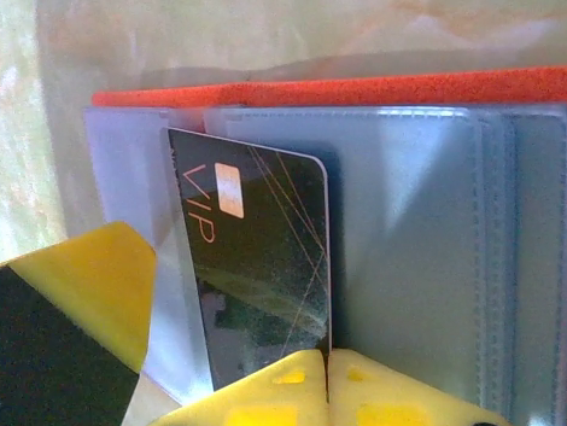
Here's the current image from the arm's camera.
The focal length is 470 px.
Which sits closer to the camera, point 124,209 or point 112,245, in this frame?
point 112,245
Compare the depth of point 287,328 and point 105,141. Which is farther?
point 105,141
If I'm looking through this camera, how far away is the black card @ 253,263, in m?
0.113 m
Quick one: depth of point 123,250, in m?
0.123 m
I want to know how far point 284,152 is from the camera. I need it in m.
0.094 m
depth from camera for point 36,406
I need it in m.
0.094 m
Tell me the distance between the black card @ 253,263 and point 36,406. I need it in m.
0.050 m
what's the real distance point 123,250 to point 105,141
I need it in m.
0.051 m
